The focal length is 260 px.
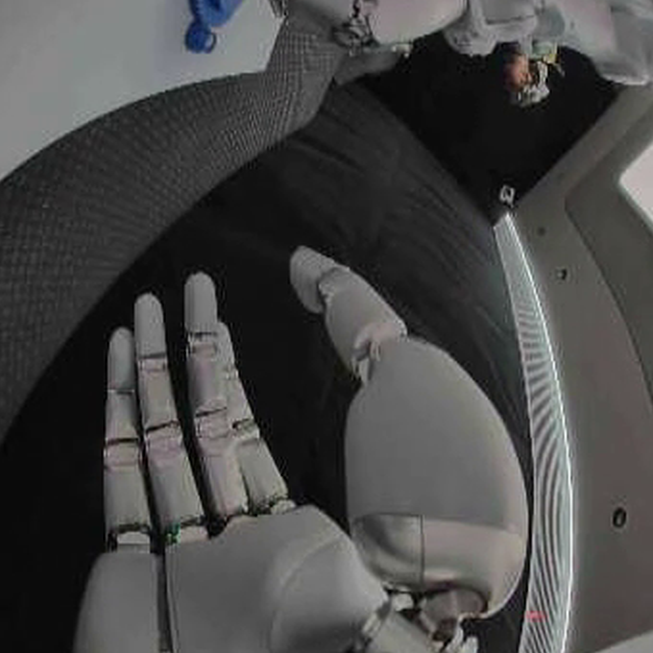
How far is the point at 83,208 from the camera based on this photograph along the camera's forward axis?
0.14 metres

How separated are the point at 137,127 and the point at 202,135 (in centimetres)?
11.1

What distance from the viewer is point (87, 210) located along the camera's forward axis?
0.14 m

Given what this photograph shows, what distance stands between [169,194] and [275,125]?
0.927 ft

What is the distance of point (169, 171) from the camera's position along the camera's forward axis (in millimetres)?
233

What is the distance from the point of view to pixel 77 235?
145mm

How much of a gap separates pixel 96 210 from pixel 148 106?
82 millimetres

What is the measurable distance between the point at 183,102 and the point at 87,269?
156mm

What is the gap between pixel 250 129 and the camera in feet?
1.19

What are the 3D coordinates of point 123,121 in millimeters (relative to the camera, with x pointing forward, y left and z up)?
(137, 149, 132)

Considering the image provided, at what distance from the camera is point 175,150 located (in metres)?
0.22

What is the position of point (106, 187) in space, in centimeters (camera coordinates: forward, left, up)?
(15.5, 17.9, 10.0)

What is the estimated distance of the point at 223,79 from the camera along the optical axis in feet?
0.73

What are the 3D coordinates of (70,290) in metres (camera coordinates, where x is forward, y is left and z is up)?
(0.160, 0.229, 0.033)

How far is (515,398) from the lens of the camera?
1.34 metres

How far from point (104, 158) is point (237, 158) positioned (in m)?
0.27

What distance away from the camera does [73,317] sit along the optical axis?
0.585ft

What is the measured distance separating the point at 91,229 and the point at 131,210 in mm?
52
